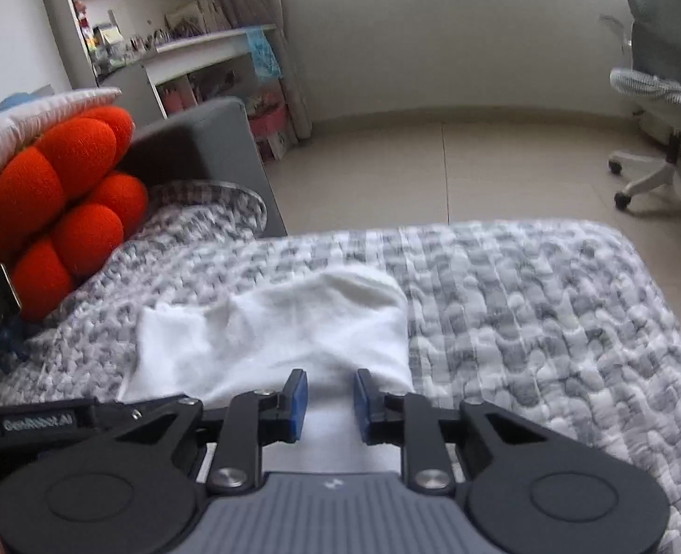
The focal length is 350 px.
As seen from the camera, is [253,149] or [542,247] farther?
[253,149]

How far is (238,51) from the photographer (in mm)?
1266

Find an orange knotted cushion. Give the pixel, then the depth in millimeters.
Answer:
(58, 208), 380 millimeters

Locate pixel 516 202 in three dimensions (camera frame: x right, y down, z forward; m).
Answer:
(0.590, -0.254, 1.046)

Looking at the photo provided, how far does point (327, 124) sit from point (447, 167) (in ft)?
2.929

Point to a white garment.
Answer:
(283, 329)

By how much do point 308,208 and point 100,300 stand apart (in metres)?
0.997

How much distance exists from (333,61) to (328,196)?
36.17 inches

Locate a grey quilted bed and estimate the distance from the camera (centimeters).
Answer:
(538,311), 21.5 centimeters

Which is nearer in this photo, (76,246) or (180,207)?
(76,246)

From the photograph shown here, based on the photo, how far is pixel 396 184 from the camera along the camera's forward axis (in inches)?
50.62

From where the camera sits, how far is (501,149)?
1.366 m

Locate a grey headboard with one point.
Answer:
(199, 142)

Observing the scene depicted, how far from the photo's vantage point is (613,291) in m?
0.208

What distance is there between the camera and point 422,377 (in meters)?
0.202

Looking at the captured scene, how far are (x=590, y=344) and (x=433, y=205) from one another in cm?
99.3

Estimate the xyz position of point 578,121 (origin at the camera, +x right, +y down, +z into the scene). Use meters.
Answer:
(1.316, -0.877, 1.450)

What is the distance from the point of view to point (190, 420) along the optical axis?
0.076 meters

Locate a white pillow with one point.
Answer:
(25, 118)

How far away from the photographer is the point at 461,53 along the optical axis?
1453 millimetres

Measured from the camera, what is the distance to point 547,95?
1438 mm

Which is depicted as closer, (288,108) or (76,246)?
(76,246)
